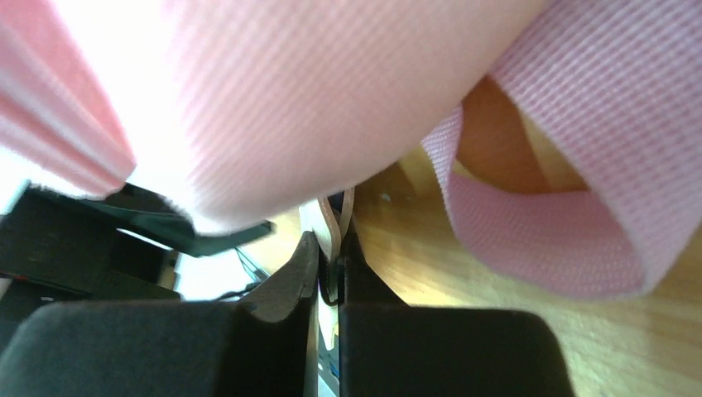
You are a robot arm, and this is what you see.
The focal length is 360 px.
the surface at 396,256 range from camera: 16.1 cm.
Distance (the surface at 503,179, the surface at 334,124): 5.1 cm.
the surface at 475,146 camera depth: 9.2 cm.
the surface at 396,256 / the surface at 427,311 distance: 12.9 cm.
the surface at 334,124 distance to camera: 6.2 cm.
the surface at 503,179 camera range: 9.0 cm.
more remote of the surface at 52,277 and the surface at 427,311: The surface at 52,277.
